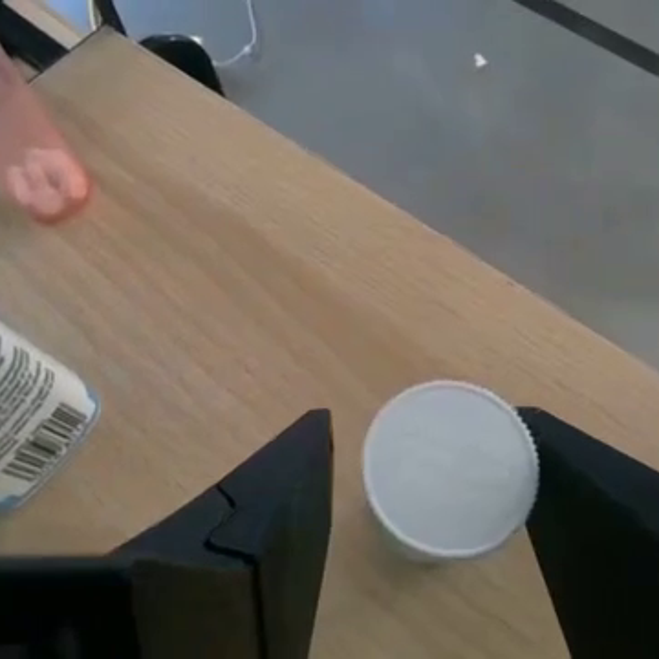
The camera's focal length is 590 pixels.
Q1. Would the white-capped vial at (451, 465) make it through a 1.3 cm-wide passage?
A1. No.

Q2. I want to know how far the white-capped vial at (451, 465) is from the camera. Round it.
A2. 9 cm from the camera.

